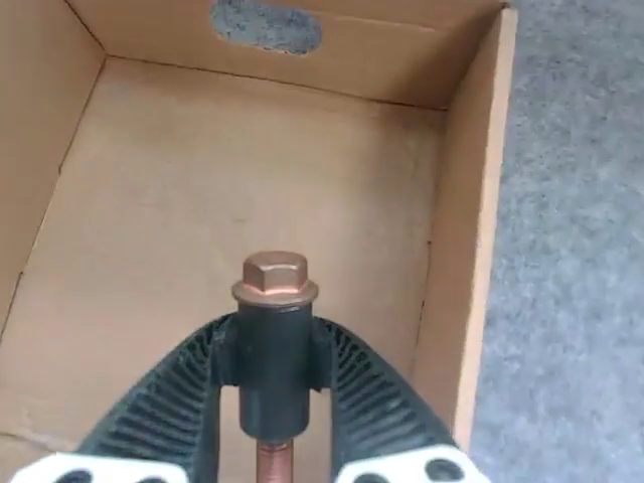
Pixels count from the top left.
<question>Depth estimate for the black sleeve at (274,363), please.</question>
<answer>4.2 inches</answer>
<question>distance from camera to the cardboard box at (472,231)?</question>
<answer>5.5 inches</answer>
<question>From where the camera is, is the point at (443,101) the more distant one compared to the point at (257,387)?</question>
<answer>yes</answer>
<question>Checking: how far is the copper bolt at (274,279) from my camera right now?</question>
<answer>4.1 inches</answer>
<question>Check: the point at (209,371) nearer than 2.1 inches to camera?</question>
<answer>no</answer>
